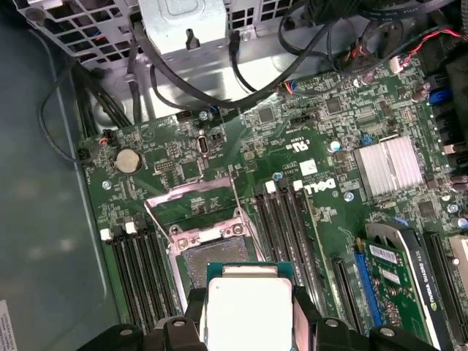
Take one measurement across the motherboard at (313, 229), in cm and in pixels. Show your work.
True size ≈ 30.4 cm
Edge pixels: (110, 273), (463, 198)
Size in the image = √((463 - 110)² + (273 - 198)²) = 361 px
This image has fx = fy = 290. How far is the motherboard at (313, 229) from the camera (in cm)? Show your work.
Depth = focal length × true size / size in the image = 290 × 30.4 / 361 = 24.4 cm
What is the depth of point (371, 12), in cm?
20.1
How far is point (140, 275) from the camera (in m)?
0.237
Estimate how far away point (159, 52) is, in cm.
17.0
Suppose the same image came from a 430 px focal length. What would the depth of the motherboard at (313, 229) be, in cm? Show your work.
Depth = focal length × true size / size in the image = 430 × 30.4 / 361 = 36.2 cm
